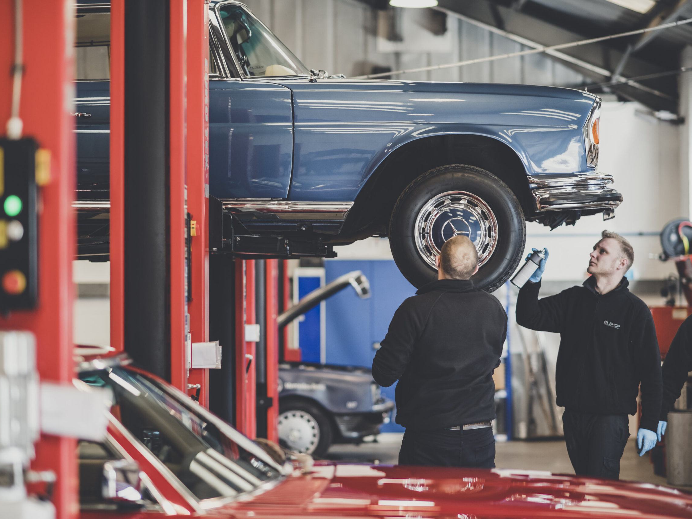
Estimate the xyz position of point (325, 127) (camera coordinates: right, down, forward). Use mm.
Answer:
(-114, -732, 7882)

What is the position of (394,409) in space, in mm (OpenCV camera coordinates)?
(678, 2087, 19707)

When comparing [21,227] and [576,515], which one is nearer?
[21,227]

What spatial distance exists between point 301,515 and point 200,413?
1046mm

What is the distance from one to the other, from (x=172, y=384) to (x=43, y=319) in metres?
3.47

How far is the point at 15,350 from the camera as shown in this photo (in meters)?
2.76

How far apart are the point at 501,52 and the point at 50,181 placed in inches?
835

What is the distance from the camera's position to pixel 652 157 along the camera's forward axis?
2301 cm

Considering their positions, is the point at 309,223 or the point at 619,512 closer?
the point at 619,512

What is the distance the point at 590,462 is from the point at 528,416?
1337cm

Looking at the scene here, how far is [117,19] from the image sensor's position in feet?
20.3

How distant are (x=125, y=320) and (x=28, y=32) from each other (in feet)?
10.7

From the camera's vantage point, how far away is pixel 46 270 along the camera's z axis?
2936 millimetres

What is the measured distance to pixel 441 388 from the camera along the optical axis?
639 cm

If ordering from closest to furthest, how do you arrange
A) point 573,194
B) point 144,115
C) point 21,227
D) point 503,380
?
point 21,227
point 144,115
point 573,194
point 503,380

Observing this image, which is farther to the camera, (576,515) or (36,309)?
(576,515)

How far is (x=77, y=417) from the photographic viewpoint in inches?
113

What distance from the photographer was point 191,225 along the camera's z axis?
23.1 ft

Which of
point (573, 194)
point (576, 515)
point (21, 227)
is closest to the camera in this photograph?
point (21, 227)

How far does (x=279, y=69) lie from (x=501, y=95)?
1368 millimetres

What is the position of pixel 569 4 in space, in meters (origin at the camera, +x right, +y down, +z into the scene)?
(3.34, -3.81, 21.22)

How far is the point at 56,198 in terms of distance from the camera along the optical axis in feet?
9.63

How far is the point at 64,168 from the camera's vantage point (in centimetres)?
297
